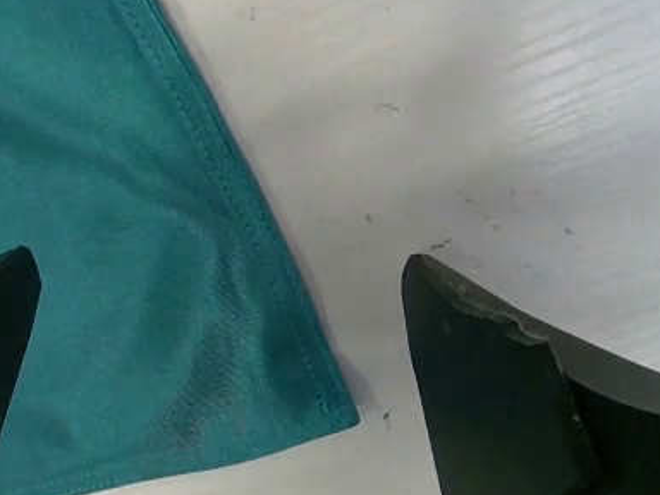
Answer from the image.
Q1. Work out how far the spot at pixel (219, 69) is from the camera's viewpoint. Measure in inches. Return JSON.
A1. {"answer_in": 6.1}

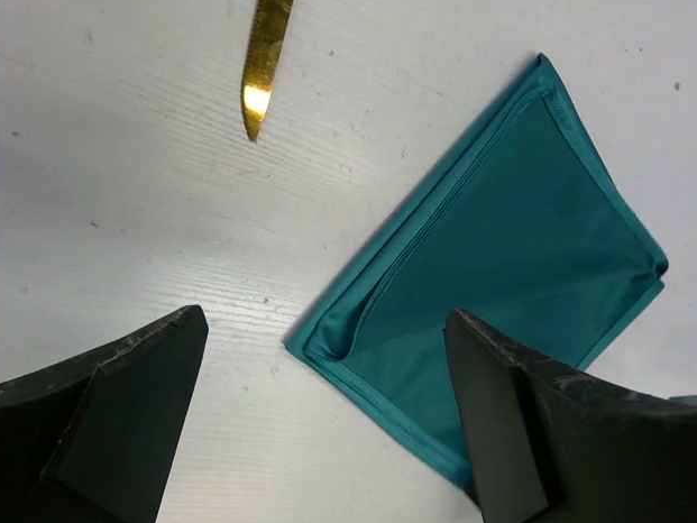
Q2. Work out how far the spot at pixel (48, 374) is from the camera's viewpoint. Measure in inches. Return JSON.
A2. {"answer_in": 3.4}

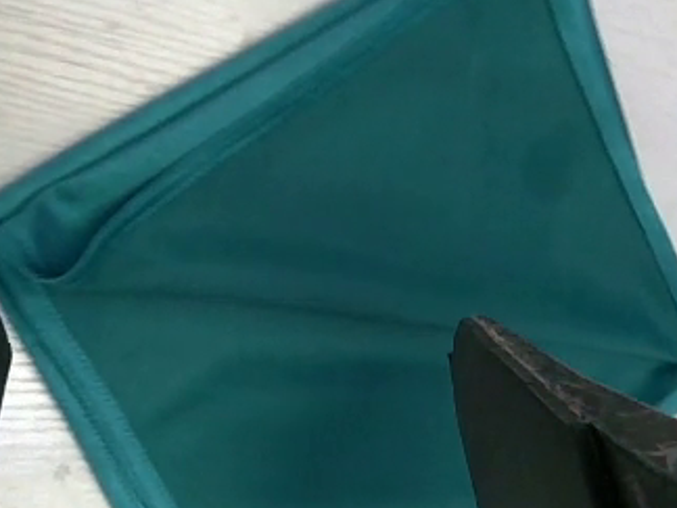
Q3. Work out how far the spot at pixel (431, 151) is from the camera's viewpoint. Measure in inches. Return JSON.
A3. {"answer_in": 12.2}

